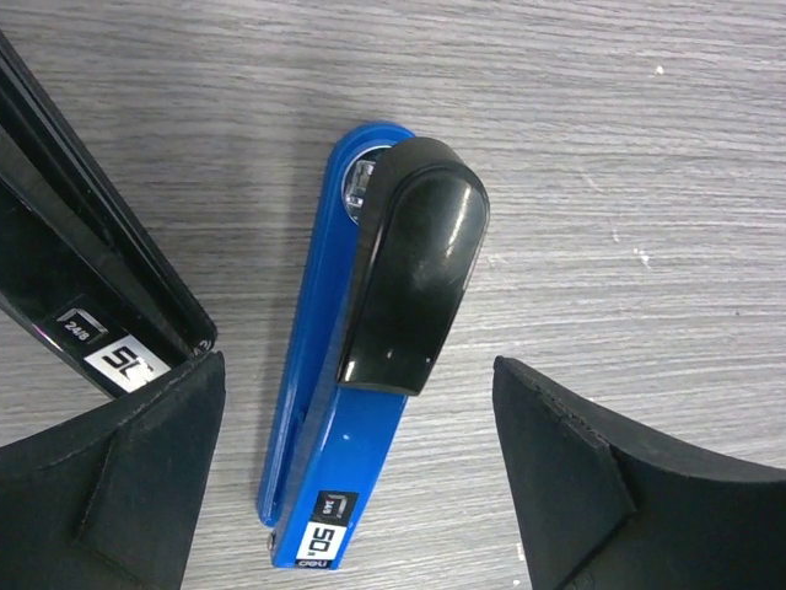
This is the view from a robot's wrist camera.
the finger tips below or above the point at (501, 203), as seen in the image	below
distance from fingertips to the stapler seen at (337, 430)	2.2 centimetres
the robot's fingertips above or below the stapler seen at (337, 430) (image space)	above
